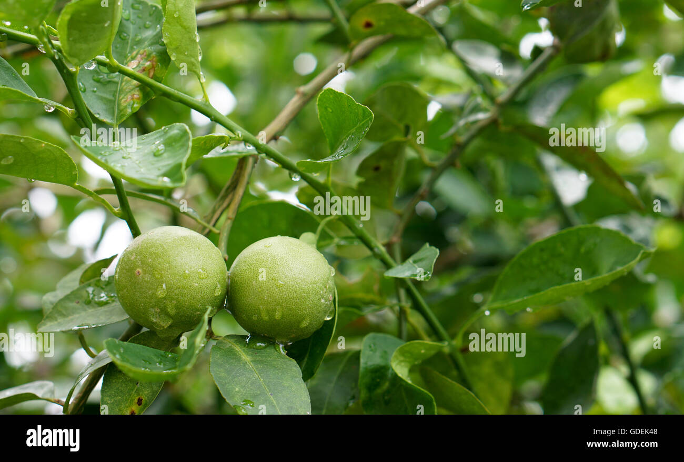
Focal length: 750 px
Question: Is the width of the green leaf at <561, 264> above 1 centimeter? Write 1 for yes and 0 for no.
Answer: 1

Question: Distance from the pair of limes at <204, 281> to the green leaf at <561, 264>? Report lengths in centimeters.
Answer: 19.4 centimeters

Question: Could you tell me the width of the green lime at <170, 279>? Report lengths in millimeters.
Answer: 44 millimeters

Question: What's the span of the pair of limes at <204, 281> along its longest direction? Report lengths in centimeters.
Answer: 9.0 centimeters

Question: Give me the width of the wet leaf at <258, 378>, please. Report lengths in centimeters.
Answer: 3.0 centimeters

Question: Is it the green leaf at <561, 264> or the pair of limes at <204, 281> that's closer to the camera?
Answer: the pair of limes

